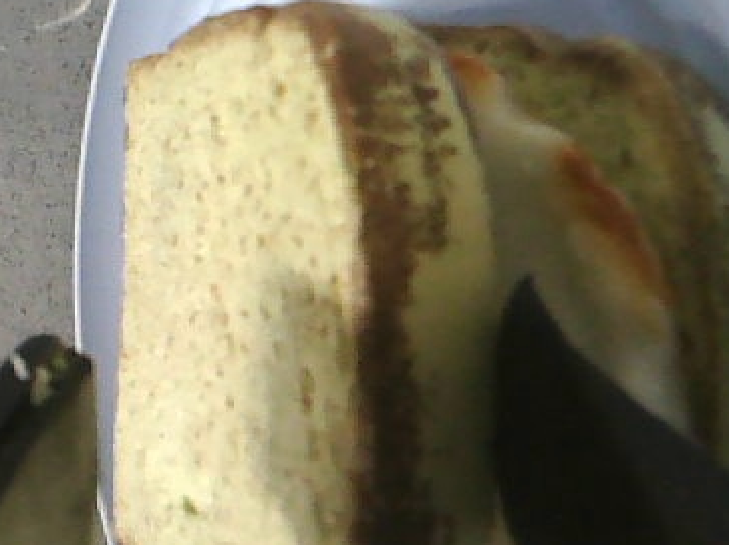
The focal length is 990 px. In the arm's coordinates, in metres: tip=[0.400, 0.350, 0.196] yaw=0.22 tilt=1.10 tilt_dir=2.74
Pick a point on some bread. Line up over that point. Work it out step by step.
Bread: pixel (305, 407)
Where the gripper would land: (307, 402)
Gap right in the image ≈ -0.001 m
Gap up in the image ≈ -0.001 m
Image right, in the arm's axes = (cos(yaw), sin(yaw)) = (cos(0.22), sin(0.22)) = (0.976, 0.218)
Image up, in the arm's axes = (-sin(yaw), cos(yaw)) = (-0.218, 0.976)
Move = gap right * image right + gap up * image up = -0.001 * (0.976, 0.218) + (-0.001) * (-0.218, 0.976) = (-0.001, -0.001) m
Goal = tip + move = (0.400, 0.350) + (-0.001, -0.001) = (0.399, 0.349) m
Length of the move = sqrt((-0.001)^2 + (-0.001)^2) = 0.001 m
Lined up already (within 0.02 m)? 0.001 < 0.02, so yes
